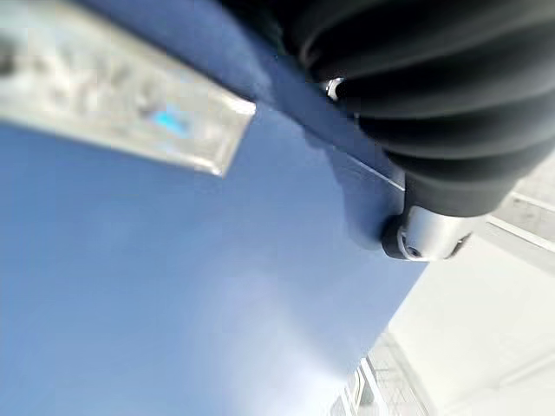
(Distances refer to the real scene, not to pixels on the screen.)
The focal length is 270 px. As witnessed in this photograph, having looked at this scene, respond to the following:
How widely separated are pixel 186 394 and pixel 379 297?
0.098 meters

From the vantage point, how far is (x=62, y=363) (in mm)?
78

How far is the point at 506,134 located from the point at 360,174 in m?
0.043

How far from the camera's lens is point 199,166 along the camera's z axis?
0.073 meters

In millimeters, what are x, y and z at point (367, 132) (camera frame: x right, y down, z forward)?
(22, -23, 70)

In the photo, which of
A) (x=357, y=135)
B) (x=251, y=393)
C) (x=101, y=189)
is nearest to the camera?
(x=101, y=189)

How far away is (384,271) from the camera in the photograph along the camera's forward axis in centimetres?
13.2

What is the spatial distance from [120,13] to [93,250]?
55 mm

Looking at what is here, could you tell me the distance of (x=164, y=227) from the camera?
79mm

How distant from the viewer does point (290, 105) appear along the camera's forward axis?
0.071 meters

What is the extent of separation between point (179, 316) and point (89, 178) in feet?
0.164

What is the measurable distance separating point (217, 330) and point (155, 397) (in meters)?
0.032

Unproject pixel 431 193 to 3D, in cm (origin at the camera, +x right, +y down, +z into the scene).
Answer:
(4.3, -0.8, 7.9)

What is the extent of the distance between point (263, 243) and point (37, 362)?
2.73 inches

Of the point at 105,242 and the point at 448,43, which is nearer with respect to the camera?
the point at 448,43

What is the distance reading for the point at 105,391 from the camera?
0.087m

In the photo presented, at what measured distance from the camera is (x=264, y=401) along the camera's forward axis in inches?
4.97

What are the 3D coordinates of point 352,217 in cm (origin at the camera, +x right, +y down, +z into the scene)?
(2.6, -0.2, 10.0)

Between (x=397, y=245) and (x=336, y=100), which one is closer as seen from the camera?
(x=336, y=100)

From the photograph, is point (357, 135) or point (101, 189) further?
point (357, 135)

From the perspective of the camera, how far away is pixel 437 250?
0.302ft

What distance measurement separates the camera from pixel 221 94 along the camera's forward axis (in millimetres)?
62

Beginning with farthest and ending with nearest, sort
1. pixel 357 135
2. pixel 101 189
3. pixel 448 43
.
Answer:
pixel 357 135, pixel 101 189, pixel 448 43
